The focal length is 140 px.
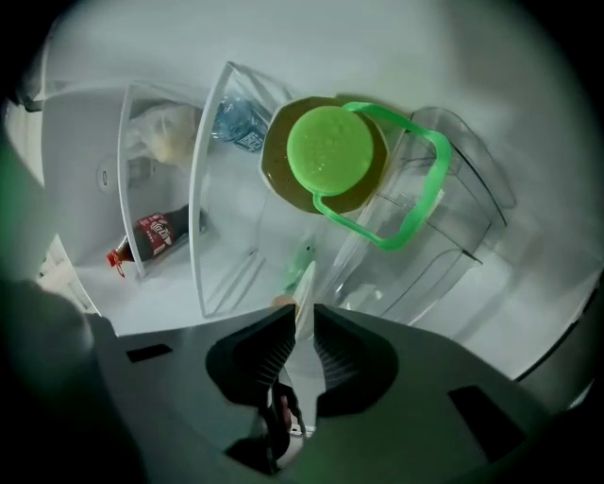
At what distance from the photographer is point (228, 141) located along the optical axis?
0.619 ft

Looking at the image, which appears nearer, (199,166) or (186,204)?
(199,166)

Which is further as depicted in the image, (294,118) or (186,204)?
(186,204)

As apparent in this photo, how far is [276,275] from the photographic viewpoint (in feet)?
1.45

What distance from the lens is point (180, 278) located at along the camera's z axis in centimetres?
29.8

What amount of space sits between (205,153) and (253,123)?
0.11 m

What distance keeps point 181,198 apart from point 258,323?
561 millimetres

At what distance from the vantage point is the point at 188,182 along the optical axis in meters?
0.39

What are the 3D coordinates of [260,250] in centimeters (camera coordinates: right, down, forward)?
(-14.4, 4.2, 48.6)

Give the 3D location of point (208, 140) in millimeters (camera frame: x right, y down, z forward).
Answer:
(-96, -99, 113)

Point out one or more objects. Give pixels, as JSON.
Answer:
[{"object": "egg", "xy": [282, 301]}]

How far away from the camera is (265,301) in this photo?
1.152ft

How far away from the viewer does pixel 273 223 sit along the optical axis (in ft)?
1.44

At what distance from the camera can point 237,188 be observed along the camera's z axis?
0.41 m

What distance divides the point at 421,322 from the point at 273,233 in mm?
422

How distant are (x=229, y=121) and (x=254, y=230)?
33.6 cm

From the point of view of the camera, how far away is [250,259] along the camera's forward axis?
0.46 metres

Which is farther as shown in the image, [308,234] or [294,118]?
[308,234]
